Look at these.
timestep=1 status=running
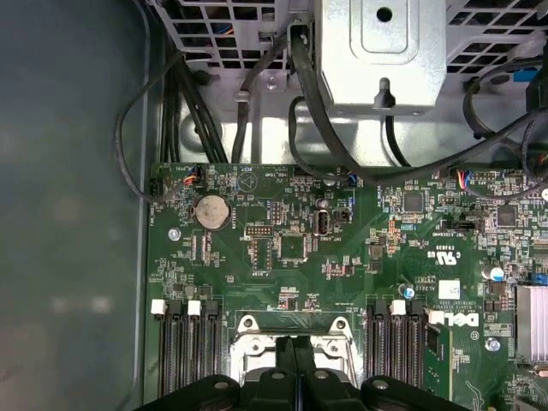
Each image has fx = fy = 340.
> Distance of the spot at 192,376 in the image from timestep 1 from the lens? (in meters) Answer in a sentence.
The spot at 192,376 in the image from timestep 1 has a depth from the camera of 0.204 m.
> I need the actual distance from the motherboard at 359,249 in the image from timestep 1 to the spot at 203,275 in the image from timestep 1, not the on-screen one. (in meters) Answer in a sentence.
distance from the motherboard at 359,249 in the image from timestep 1 to the spot at 203,275 in the image from timestep 1 is roughly 0.098 m
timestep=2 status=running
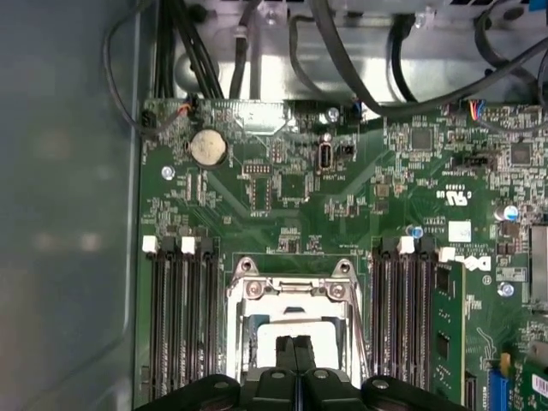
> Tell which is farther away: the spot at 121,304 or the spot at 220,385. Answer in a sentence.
Of the spot at 121,304 and the spot at 220,385, the camera is farther from the spot at 121,304.
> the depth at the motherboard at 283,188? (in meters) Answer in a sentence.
From where the picture was taken, the motherboard at 283,188 is about 0.197 m away.
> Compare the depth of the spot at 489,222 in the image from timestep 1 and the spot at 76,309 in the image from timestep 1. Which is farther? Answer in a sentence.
From the camera's viewpoint, the farther of the spot at 489,222 in the image from timestep 1 and the spot at 76,309 in the image from timestep 1 is the spot at 489,222 in the image from timestep 1.
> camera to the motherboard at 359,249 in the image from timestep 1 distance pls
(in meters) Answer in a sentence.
Seen from the camera, the motherboard at 359,249 in the image from timestep 1 lies at a depth of 0.209 m.
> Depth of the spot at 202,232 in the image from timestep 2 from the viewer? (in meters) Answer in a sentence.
The z-distance from the camera to the spot at 202,232 in the image from timestep 2 is 0.197 m.
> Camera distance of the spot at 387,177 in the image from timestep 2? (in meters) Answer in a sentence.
Measured from the camera, the spot at 387,177 in the image from timestep 2 is 0.197 m away.
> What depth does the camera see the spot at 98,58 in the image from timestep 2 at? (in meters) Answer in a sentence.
The depth of the spot at 98,58 in the image from timestep 2 is 0.154 m.
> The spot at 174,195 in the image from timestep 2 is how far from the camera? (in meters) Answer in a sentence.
The picture puts the spot at 174,195 in the image from timestep 2 at a depth of 0.197 m.
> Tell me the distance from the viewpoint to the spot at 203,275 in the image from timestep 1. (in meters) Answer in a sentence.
The estimated depth of the spot at 203,275 in the image from timestep 1 from the camera is 0.209 m.
